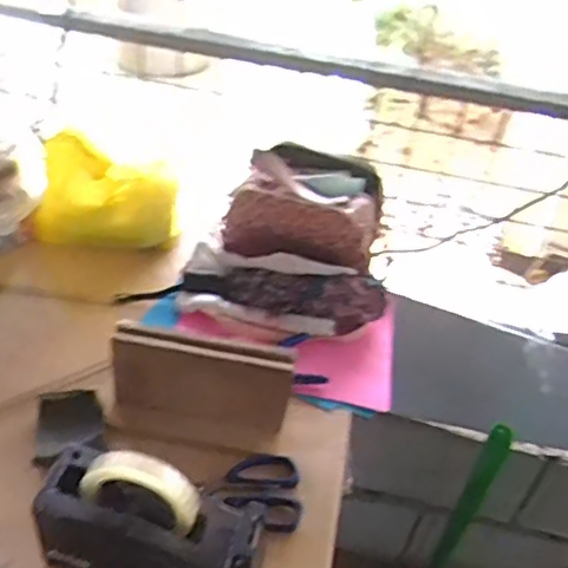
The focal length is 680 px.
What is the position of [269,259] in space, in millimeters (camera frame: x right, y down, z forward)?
(-20, -34, 940)

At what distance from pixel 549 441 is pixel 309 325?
645mm

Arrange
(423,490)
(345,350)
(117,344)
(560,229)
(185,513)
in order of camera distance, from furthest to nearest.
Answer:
1. (423,490)
2. (560,229)
3. (345,350)
4. (117,344)
5. (185,513)

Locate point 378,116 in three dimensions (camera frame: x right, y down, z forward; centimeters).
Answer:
(14.0, -24.9, 103.2)

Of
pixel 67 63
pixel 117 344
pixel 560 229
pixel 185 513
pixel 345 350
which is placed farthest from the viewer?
pixel 560 229

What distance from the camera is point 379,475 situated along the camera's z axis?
1.437 metres

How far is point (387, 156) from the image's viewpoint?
1.112 metres

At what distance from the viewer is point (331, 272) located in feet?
3.057

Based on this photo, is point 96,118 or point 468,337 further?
point 468,337

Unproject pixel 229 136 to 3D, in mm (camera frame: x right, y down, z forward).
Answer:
(-87, -235, 1089)

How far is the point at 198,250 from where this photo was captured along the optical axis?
0.988 metres

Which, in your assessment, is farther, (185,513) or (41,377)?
(41,377)

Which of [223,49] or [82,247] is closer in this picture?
[223,49]

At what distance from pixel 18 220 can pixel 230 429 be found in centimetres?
48.7

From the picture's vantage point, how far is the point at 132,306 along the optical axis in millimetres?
925

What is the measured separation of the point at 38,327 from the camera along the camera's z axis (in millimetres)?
870

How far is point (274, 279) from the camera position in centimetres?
93.5

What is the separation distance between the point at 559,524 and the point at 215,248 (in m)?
0.984

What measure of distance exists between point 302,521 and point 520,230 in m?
0.680

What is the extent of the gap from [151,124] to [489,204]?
56.0 cm

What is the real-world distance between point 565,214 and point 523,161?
12.1 centimetres

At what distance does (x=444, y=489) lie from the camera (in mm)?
1430

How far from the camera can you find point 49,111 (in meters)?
1.058
